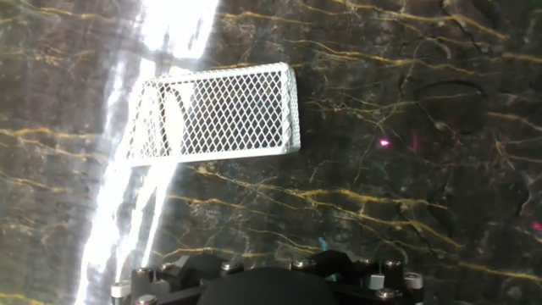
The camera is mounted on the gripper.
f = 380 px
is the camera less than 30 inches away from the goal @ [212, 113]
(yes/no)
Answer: Yes
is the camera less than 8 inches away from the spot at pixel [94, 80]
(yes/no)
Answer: No
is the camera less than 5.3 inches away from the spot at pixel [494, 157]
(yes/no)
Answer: No
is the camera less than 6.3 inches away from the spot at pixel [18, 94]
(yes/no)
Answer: No
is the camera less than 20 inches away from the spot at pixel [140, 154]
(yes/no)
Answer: Yes
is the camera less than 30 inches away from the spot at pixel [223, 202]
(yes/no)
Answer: Yes
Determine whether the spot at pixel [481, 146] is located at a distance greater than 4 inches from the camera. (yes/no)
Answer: Yes
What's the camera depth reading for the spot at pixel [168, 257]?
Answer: The spot at pixel [168, 257] sits about 12.1 inches away.
